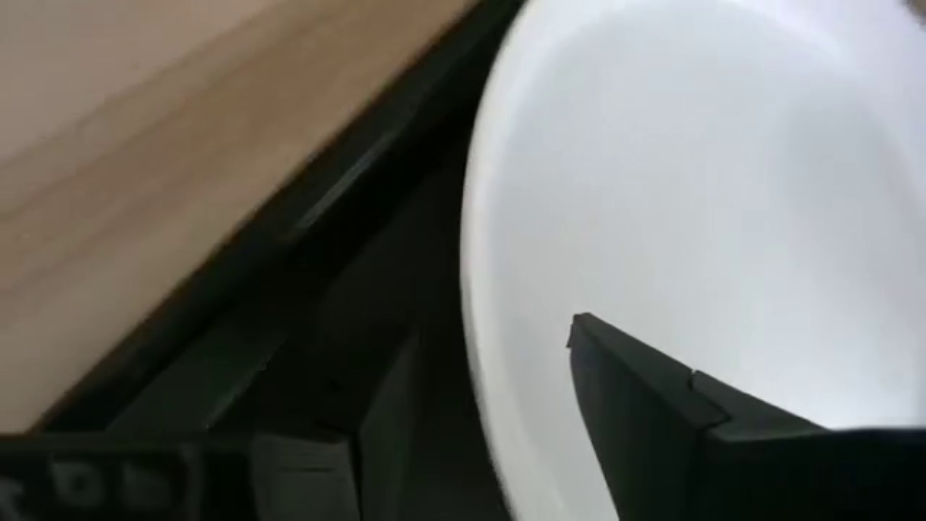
What is the forward (approach-axis) distance from the jaw tips to the plate at (724, 172)?
(a) 15 mm (b) 74 mm (c) 34 mm
=> b
Test item: indicate whether the plate at (724, 172) is located left or right of the gripper.
(a) right (b) left
=> a
Camera frame question: should the TCP go up or down to point at the plate at (724, 172)?
(a) down (b) up
=> b
